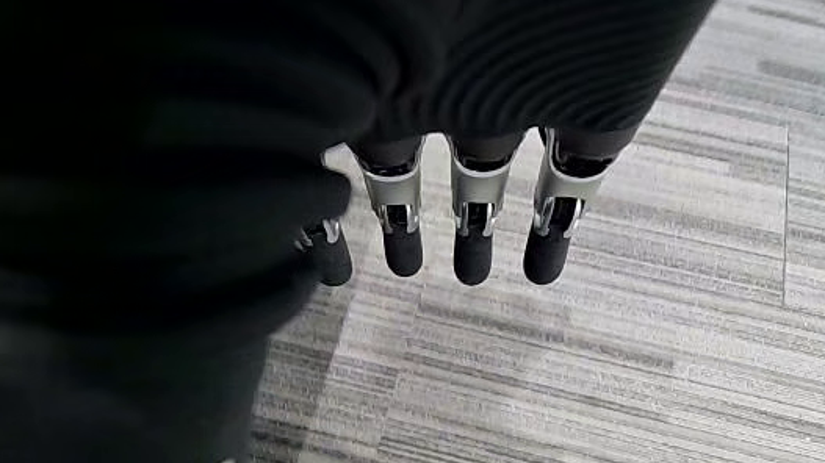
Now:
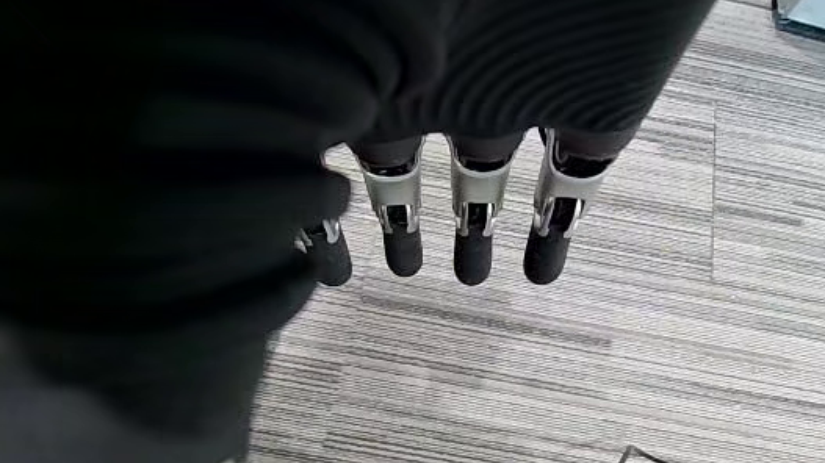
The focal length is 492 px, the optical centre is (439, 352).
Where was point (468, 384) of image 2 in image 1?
[524, 397]
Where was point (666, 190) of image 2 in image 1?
[736, 210]
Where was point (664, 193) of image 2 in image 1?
[734, 213]
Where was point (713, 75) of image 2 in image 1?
[786, 97]
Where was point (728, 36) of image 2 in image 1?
[802, 59]
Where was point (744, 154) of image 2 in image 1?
[819, 177]
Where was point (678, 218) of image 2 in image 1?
[748, 239]
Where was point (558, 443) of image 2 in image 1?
out of view
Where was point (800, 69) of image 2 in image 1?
out of view
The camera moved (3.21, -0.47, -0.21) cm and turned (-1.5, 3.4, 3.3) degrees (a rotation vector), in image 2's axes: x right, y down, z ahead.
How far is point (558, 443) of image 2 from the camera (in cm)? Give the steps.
In image 1: out of view, so can't triangulate
Estimated depth ≈ 57.2 cm
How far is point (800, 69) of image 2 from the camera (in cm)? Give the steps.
In image 1: out of view, so can't triangulate
Estimated depth ≈ 74.8 cm
